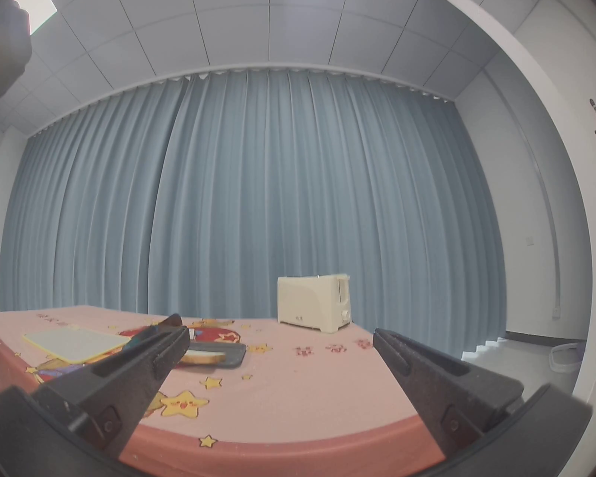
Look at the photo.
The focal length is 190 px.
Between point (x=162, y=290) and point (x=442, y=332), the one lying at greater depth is point (x=442, y=332).
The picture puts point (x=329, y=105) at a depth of 4.9 ft.
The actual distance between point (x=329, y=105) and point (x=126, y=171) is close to 6.0 ft.
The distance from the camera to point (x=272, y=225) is 4.1 ft.
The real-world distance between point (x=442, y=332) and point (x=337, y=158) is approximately 5.3 ft.
